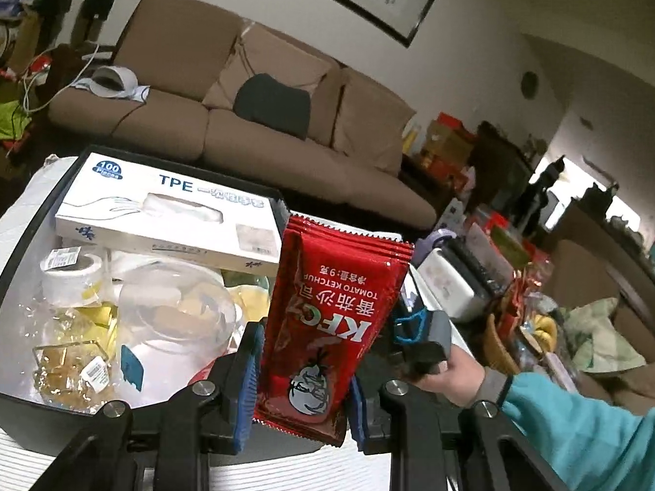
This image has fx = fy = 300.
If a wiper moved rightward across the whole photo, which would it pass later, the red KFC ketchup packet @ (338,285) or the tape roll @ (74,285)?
the red KFC ketchup packet
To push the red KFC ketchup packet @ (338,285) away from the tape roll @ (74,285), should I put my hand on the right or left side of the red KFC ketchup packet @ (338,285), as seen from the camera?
left
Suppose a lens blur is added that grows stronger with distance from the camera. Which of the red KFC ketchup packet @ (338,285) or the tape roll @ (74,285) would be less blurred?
the red KFC ketchup packet
